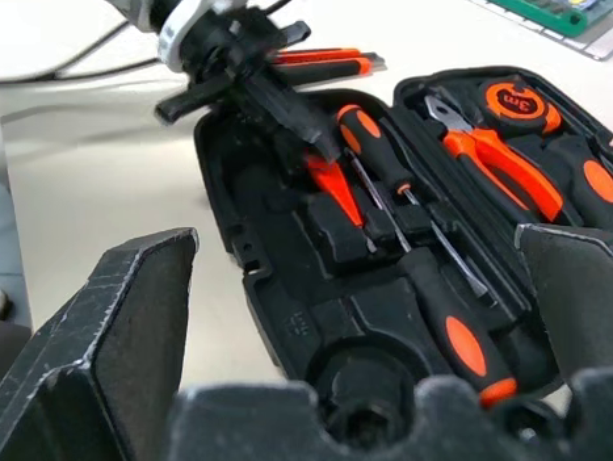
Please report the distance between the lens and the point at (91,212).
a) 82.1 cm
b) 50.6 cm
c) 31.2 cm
c)
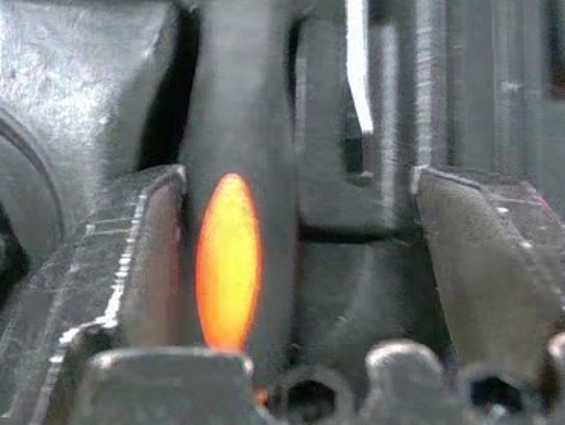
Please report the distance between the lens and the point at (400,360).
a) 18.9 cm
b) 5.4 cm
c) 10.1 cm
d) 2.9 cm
b)
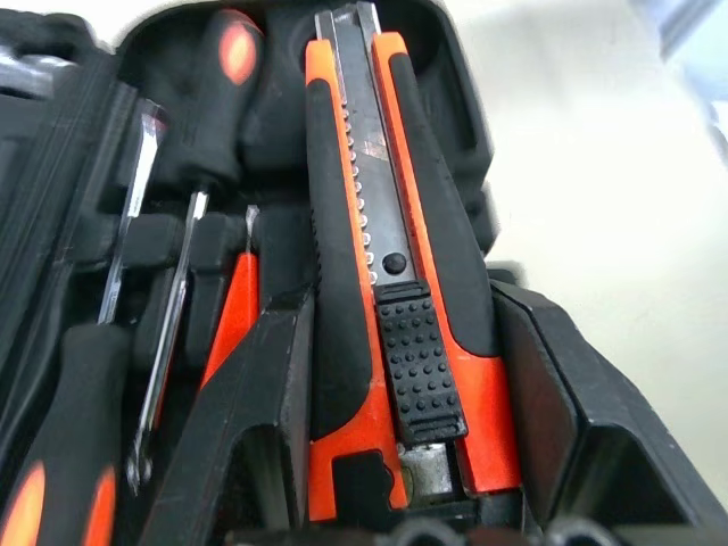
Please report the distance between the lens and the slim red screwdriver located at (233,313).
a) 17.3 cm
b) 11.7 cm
b)
